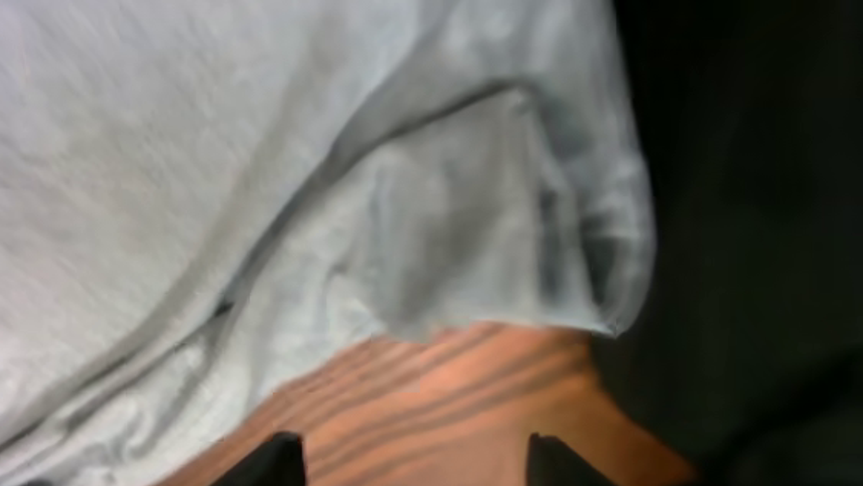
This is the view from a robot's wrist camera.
<question>I need the approach-axis distance from the fingertips to the black garment located at (754, 368). A rough figure will do. Answer in a sentence.</question>
<answer>In the gripper's forward direction, the gap from the tips to the black garment located at (754, 368) measures 6 centimeters.</answer>
<question>How should I move, left or right, to get my gripper in line with the black garment located at (754, 368)? Answer in a sentence.</question>
<answer>To reach the black garment located at (754, 368), the hand has to go right.</answer>
